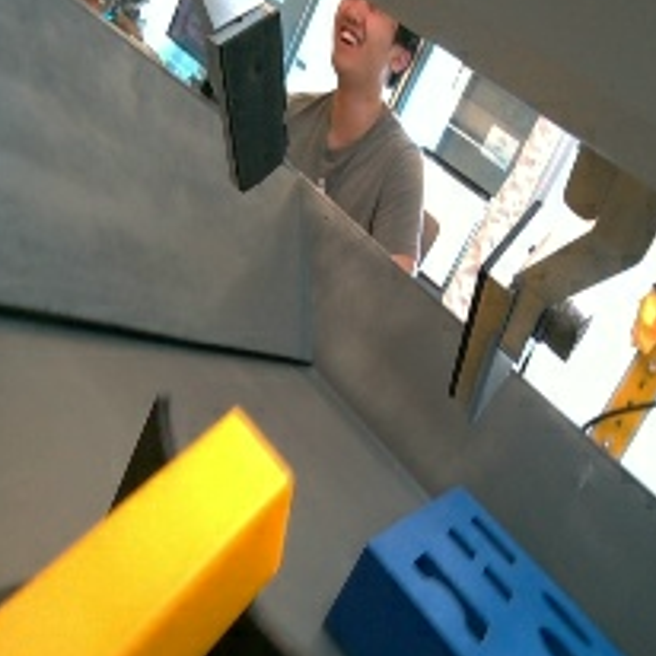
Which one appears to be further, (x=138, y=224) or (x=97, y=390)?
(x=138, y=224)

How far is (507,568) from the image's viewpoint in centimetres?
39.3

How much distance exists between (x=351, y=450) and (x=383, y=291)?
0.602 feet

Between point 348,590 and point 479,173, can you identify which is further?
point 479,173

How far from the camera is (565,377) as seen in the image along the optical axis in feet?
8.095

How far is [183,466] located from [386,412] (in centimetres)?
47.6

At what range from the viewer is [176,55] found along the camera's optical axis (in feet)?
12.117

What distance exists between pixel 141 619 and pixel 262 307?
1.495ft

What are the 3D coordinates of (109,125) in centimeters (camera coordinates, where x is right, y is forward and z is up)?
(-18.1, 41.7, 12.6)

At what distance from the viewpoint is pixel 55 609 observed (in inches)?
4.66

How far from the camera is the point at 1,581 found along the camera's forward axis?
0.631 ft

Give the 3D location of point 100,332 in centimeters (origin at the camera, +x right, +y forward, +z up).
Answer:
(-17.4, 37.9, -0.3)

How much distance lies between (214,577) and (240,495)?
0.019 metres

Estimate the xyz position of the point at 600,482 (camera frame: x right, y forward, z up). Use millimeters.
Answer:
(284, 509, -121)

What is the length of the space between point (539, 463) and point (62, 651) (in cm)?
51.5

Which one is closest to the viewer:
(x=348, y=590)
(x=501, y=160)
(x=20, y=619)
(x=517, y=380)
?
(x=20, y=619)

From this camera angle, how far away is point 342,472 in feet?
1.537

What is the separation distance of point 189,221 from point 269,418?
0.537 ft

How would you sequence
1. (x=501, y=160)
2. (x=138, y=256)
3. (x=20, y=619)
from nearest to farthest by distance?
(x=20, y=619), (x=138, y=256), (x=501, y=160)

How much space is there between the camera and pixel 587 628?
404 mm

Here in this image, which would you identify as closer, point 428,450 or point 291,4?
point 428,450

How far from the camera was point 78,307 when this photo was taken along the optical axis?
0.359 m

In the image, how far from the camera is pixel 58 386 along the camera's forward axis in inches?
11.91
